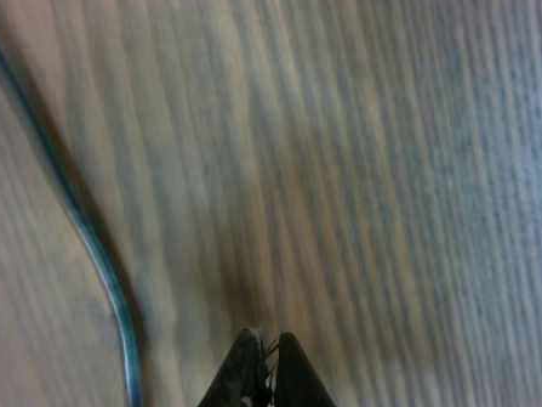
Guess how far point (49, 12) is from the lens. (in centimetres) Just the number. 11.8
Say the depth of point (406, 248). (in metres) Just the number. 0.111
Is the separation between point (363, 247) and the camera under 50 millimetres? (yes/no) No
